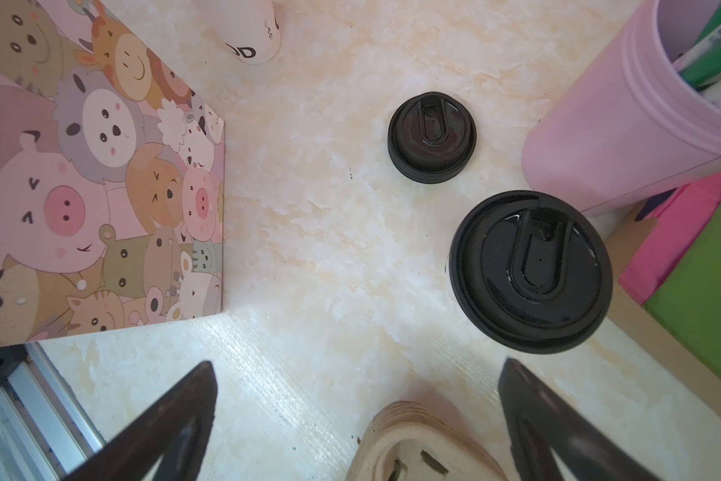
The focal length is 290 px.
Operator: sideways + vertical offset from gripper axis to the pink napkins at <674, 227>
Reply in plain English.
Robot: To line the gripper up with the pink napkins at <674, 227> in its own frame, it should move 25.8cm right and 2.8cm down.
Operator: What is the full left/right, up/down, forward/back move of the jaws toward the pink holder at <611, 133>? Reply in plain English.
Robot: Reaching the pink holder at <611, 133> means the fingers travel 17.1cm right, 4.4cm up and 13.6cm forward.
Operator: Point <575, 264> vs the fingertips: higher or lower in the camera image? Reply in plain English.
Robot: In the camera image, point <575, 264> appears higher than the fingertips.
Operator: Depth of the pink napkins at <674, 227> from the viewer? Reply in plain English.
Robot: The distance between the lens and the pink napkins at <674, 227> is 23.6cm.
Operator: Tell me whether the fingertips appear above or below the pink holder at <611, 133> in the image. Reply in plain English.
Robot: The fingertips appear below the pink holder at <611, 133> in the image.
